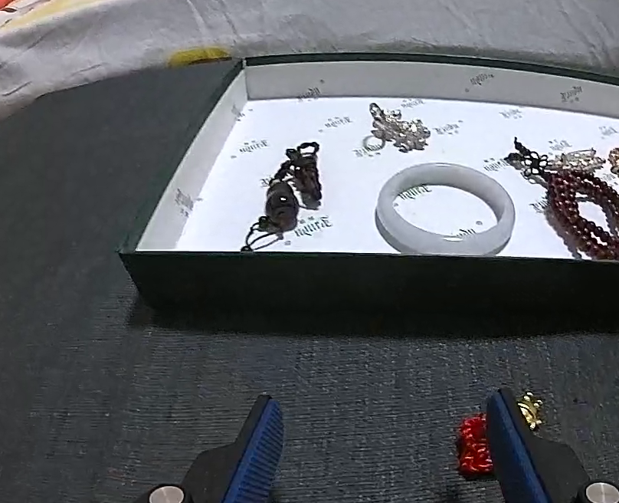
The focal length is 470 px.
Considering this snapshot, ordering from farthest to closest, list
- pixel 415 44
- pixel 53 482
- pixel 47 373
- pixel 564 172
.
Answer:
pixel 415 44 → pixel 564 172 → pixel 47 373 → pixel 53 482

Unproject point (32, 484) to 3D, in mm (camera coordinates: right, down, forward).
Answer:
(-113, 86, 145)

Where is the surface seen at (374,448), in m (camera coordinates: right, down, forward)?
(0.021, 0.066, 0.148)

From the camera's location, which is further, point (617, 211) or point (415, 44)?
point (415, 44)

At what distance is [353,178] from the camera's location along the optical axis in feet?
0.846

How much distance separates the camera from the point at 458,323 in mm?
181

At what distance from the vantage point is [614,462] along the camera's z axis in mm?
128

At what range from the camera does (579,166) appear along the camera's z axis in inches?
9.86

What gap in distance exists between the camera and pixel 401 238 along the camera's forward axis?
0.697ft

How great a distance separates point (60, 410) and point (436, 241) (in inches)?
7.19

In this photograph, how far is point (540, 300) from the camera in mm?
169

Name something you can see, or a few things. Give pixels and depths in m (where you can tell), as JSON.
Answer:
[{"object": "dark red bead bracelet", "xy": [594, 216]}, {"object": "dark green tray", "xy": [456, 290], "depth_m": 0.170}, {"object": "white bangle", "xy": [445, 208]}]

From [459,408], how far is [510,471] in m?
0.070

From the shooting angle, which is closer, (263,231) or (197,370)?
(197,370)

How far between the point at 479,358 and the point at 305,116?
212 mm

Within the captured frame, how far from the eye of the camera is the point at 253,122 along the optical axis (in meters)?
0.317

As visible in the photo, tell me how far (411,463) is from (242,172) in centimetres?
18.9

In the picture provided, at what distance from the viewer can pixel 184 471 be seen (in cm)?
14.8
